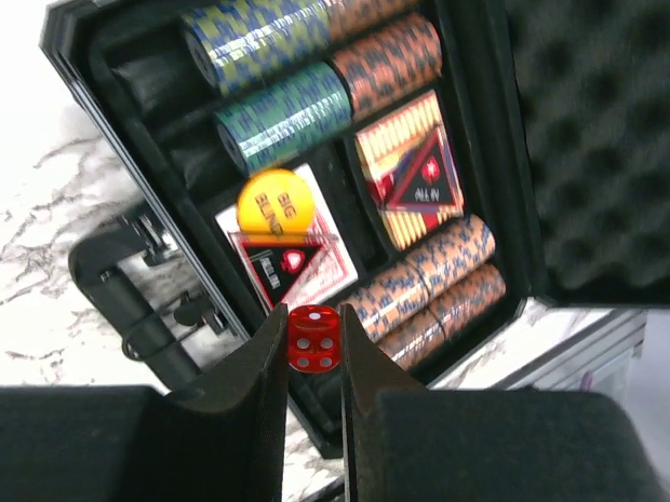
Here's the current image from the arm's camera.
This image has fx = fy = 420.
**In this photo, does the point at (x=94, y=343) lie less than 62 cm from the point the shot was taken from?**
Yes

**How far from the point at (x=570, y=22) is the point at (x=10, y=181)? Reply in plain English.**
The point at (x=10, y=181) and the point at (x=570, y=22) sit about 32.3 cm from each other.

**Depth check: which is nearer the camera, the point at (x=215, y=395) or the point at (x=250, y=66)? Reply in plain English.**
Comparing the point at (x=215, y=395) and the point at (x=250, y=66), the smaller distance from the camera belongs to the point at (x=215, y=395).

**Taking depth into account, what's the distance between the point at (x=215, y=395) and the point at (x=94, y=343)? Reply in plain English.**
The point at (x=215, y=395) and the point at (x=94, y=343) are 22.9 cm apart.

**Which is at a greater distance from the camera, the point at (x=10, y=181) or the point at (x=570, y=22)? Reply in plain English.**
In terms of distance to the camera, between the point at (x=10, y=181) and the point at (x=570, y=22) the larger belongs to the point at (x=570, y=22).

**How much further from the camera does the point at (x=456, y=272) appear to be than the point at (x=147, y=52)? Reply in plain English.**
The point at (x=456, y=272) is farther from the camera than the point at (x=147, y=52) by 11.5 cm.

**Length of the straight line joining the point at (x=456, y=272) and the point at (x=250, y=66)? Reply in plain English.**
The estimated distance from the point at (x=250, y=66) to the point at (x=456, y=272) is 20.2 cm.

